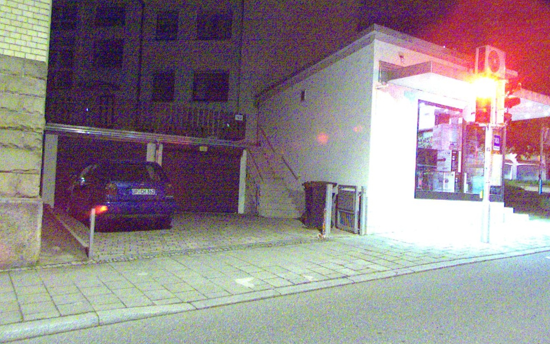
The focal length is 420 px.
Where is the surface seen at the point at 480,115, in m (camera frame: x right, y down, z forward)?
(4.07, -1.09, 8.86)

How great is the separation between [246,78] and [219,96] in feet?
5.42

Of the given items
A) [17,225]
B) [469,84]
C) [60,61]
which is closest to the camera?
[17,225]

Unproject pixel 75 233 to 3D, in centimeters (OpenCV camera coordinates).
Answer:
(-353, 105, 712)

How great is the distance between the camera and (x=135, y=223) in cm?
878

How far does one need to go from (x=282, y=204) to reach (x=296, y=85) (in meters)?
3.55

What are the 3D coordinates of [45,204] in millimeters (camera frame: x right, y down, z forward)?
(-5868, 800, 10178)

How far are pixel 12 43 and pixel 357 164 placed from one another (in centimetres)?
699

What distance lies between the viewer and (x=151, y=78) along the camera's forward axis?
20947 mm

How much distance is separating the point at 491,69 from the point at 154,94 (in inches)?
528

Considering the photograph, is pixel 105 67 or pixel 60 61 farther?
pixel 60 61

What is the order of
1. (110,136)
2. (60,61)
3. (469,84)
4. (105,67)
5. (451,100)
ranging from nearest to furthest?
(469,84) < (451,100) < (110,136) < (105,67) < (60,61)

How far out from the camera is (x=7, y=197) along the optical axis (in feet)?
16.7

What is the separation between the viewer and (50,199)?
11.2 m

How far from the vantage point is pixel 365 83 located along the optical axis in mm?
9292

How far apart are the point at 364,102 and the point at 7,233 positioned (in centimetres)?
717

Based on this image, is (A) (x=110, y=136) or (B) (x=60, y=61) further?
(B) (x=60, y=61)

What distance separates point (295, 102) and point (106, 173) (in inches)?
271

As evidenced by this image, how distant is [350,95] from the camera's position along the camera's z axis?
9.90 metres

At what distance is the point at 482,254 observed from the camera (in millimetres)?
7727

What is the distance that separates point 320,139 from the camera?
1128cm

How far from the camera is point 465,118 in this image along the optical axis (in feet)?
31.7
